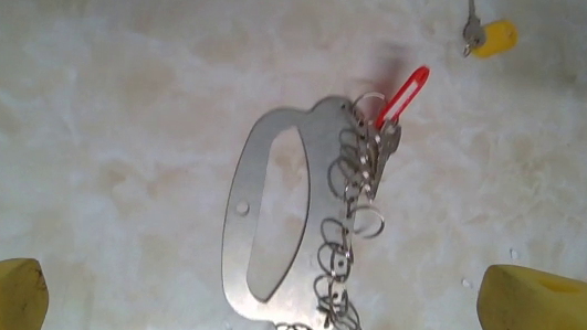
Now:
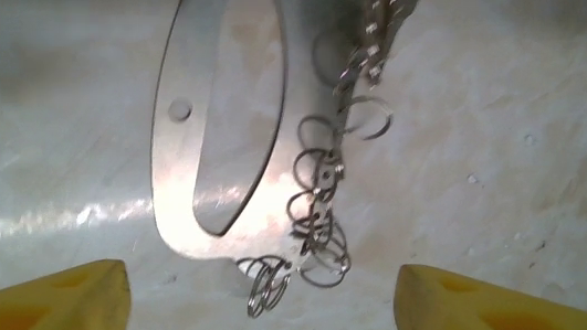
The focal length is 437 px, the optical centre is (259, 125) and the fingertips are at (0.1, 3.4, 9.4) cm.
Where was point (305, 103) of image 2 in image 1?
[324, 209]
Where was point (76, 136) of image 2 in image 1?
[182, 220]
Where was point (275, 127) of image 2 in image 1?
[303, 224]
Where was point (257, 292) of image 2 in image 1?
out of view
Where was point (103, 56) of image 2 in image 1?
[201, 172]
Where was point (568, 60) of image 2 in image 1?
[533, 189]
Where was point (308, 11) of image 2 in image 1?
[323, 149]
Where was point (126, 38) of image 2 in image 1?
[215, 162]
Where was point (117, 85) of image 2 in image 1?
[207, 190]
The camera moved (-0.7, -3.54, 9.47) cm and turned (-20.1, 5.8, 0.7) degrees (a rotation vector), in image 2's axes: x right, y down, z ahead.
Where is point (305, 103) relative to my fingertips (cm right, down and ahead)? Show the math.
Same point in image 1: (324, 209)
Lens distortion: small
Without the rotation = (324, 209) rotated by (20.1, -5.8, -0.7) degrees = (279, 53)
Parallax in y = 53 − 103 = -50 px
Pixels from centre = 53 − 125 = -72 px
Depth = (focal length × move down − pixels from centre × move ahead) ÷ parallax = (437 × (-3.54) − (-72) × 9.47) ÷ (-50) = (-1546.98 − (-681.84)) ÷ (-50) = -865.14 ÷ (-50) = 17.3 cm
Right of the camera = (x − centre x) × depth ÷ focal length = (305 − 259) × 17.3 ÷ 437 = 1.8 cm
Down from the camera = (y − centre y) × depth ÷ focal length = (103 − 125) × 17.3 ÷ 437 = -0.9 cm
From the fingertips = (right, down, depth) − fingertips = (1.8, -0.9, 17.3) − (0.1, 3.4, 9.4) = (1.7, -4.3, 7.9) cm
Between the fingers? no
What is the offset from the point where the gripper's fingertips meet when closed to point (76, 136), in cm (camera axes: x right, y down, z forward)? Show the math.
Same point in image 1: (182, 220)
Lens distortion: small
Without the rotation = (182, 220) rotated by (20.1, -5.8, -0.7) degrees = (137, 66)
Parallax in y = 66 − 136 = -70 px
Pixels from centre = 66 − 125 = -59 px
Depth = (focal length × move down − pixels from centre × move ahead) ÷ parallax = (437 × (-3.54) − (-59) × 9.47) ÷ (-70) = (-1546.98 − (-558.73)) ÷ (-70) = -988.25 ÷ (-70) = 14.1 cm
Right of the camera = (x − centre x) × depth ÷ focal length = (76 − 259) × 14.1 ÷ 437 = -5.9 cm
Down from the camera = (y − centre y) × depth ÷ focal length = (136 − 125) × 14.1 ÷ 437 = 0.4 cm
From the fingertips = (right, down, depth) − fingertips = (-5.9, 0.4, 14.1) − (0.1, 3.4, 9.4) = (-6.0, -3.0, 4.7) cm
Between the fingers? no
